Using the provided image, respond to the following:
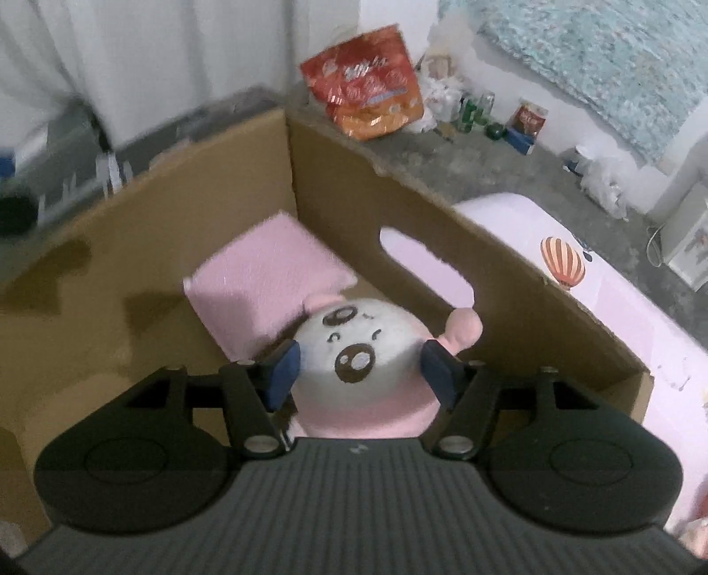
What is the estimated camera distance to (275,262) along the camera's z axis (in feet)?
0.81

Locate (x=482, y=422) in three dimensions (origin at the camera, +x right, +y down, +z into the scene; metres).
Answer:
(0.028, 0.034, 0.066)

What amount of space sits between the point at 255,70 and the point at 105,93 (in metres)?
0.60

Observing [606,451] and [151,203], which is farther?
[151,203]

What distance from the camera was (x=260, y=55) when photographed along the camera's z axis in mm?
1065

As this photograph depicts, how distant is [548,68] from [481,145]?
48.8 centimetres

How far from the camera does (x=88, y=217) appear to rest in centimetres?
14.4

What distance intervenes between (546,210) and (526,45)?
0.73m

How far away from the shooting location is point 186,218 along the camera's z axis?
202mm

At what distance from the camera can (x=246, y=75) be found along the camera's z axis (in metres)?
1.08

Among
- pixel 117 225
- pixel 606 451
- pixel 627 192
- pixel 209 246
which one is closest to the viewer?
pixel 606 451

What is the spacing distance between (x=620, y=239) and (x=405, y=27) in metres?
1.25

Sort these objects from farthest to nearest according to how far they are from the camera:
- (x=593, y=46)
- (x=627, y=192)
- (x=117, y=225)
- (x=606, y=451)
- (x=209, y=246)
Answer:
(x=627, y=192) → (x=593, y=46) → (x=209, y=246) → (x=117, y=225) → (x=606, y=451)

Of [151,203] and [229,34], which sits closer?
[151,203]

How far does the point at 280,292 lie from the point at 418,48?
153.3cm

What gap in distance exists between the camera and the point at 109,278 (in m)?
0.17

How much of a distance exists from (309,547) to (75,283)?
8.49 inches

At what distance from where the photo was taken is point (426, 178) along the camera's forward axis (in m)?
1.09

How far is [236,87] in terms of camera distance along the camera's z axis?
1.08 metres

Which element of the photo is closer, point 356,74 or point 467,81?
point 356,74

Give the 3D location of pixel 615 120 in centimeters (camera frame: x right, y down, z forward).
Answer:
(107.7, -63.5, 96.6)

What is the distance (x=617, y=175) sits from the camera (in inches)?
42.37

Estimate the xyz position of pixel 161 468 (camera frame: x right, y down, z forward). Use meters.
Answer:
(-0.037, 0.037, 0.045)
